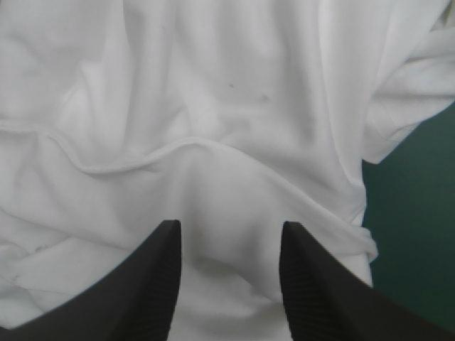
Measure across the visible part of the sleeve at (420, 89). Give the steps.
Physical span ≈ 2.7 cm
Endpoints: (395, 68), (443, 109)
Apparent span = √((443 - 395)² + (109 - 68)²) = 63 px
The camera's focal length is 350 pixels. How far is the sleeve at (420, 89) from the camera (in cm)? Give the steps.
Distance from the camera = focal length × physical span / apparent span = 350 × 2.7 / 63 = 15.0 cm
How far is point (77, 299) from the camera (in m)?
0.07
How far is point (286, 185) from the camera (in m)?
0.16
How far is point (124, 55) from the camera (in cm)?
17.5
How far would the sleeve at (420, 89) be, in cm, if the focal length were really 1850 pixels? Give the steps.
Distance from the camera = focal length × physical span / apparent span = 1850 × 2.7 / 63 = 79.3 cm
